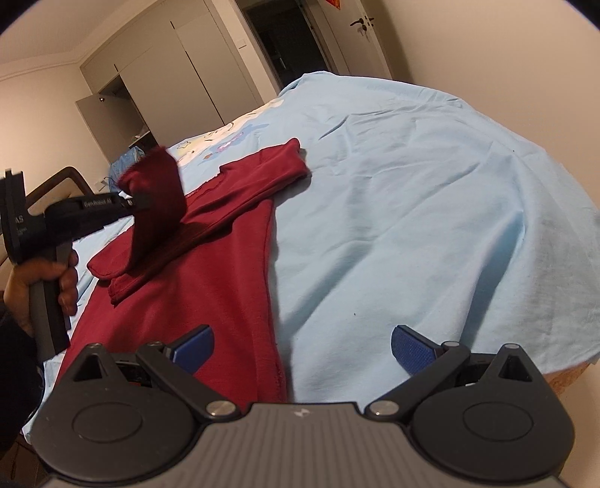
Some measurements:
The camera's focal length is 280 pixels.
The range from the camera to pixel (383, 32) is 75.6 inches.
In the depth comparison of pixel (156, 366) and pixel (491, 343), the closer one is pixel (156, 366).
In the comparison between pixel (281, 138) and pixel (230, 86), the closer to the camera is pixel (281, 138).
Pixel (478, 94) appears at a camera distance of 51.6 inches.
Measured from the camera, pixel (200, 244) is 13.7 inches away.
